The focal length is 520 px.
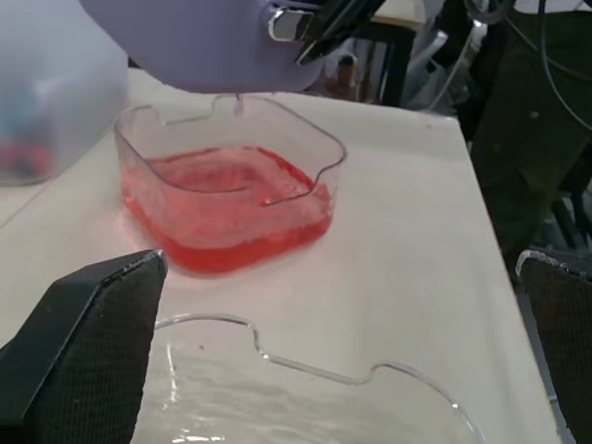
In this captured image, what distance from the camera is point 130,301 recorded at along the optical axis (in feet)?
0.264

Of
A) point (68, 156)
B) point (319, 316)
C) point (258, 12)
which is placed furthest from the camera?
point (68, 156)

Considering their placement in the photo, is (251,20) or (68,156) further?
(68,156)

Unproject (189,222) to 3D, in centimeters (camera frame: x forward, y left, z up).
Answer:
(32.8, 6.7, -0.1)

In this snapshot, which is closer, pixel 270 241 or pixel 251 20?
pixel 251 20

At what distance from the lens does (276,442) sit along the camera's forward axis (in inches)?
10.40

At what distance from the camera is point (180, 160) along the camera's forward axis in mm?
448

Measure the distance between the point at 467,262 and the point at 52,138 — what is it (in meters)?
0.359

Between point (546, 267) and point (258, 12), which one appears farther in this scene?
point (258, 12)

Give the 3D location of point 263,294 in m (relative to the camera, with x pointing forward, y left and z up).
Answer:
(0.359, 0.023, -0.050)

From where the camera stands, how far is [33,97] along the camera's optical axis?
1.325 ft

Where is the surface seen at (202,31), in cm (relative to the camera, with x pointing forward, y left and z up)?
(27.0, 4.8, 9.8)

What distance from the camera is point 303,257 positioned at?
400mm

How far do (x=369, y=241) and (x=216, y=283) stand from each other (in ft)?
0.453

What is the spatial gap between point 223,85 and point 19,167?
22.9 cm

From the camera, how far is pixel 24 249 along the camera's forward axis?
0.373m

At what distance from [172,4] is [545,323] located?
242 mm

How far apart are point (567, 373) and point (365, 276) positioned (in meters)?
0.307

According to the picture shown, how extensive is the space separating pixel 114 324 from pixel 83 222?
1.182ft

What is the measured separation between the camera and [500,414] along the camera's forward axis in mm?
297

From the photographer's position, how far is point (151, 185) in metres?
0.335

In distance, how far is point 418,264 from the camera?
414mm

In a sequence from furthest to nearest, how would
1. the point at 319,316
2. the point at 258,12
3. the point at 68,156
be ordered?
the point at 68,156
the point at 319,316
the point at 258,12
